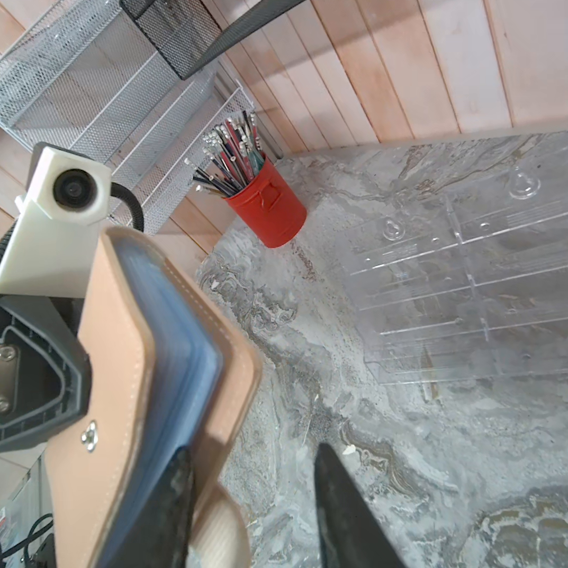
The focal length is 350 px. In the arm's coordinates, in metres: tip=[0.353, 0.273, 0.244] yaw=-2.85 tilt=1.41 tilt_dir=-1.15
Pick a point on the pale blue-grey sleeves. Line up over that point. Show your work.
Pale blue-grey sleeves: at (187, 351)
Where the gripper would land: (258, 466)
Offset right in the image ~ -0.003 m
Offset up in the image ~ 0.020 m
Image right, in the arm's axes = (cos(yaw), sin(yaw)) = (cos(-2.85), sin(-2.85)) = (-0.958, -0.287)
Image up, in the arm's axes = (-sin(yaw), cos(yaw)) = (0.287, -0.958)
Move = offset right * image right + offset up * image up = -0.003 * (-0.958, -0.287) + 0.020 * (0.287, -0.958) = (0.009, -0.018) m
Target = tip + move = (0.353, 0.273) + (0.009, -0.018) = (0.362, 0.255) m
Distance to move = sqrt(0.009**2 + (-0.018)**2) = 0.02012 m
Lined up already (within 0.02 m)? 0.02012 >= 0.02, so no
